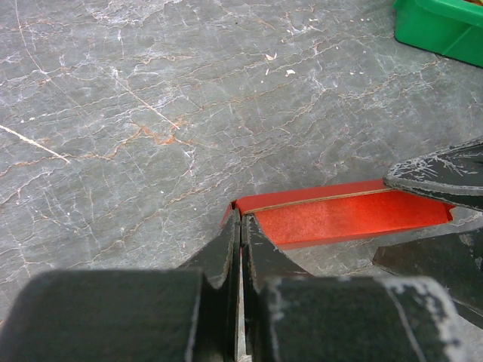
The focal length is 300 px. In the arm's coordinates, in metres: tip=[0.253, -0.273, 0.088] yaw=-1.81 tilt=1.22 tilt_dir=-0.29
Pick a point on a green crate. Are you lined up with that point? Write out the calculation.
Green crate: at (441, 26)
Going straight down, the gripper lands at: (227, 244)
Offset right in the picture ≈ 0.201 m
Offset up in the picture ≈ 0.205 m
Picture right, in the arm's axes = (cos(yaw), sin(yaw)) = (cos(-1.81), sin(-1.81)) = (-0.237, -0.972)
Picture up, in the arm's axes = (-sin(yaw), cos(yaw)) = (0.972, -0.237)
Move = offset right × picture right + offset up × picture up = 0.201 × (-0.237, -0.972) + 0.205 × (0.972, -0.237) = (0.152, -0.244) m
New position = tip + move = (0.253, -0.273) + (0.152, -0.244) = (0.405, -0.517) m
Length of the move = √(0.152² + (-0.244)²) = 0.287 m
Lined up (within 0.02 m)? 0.287 ≥ 0.02, so no
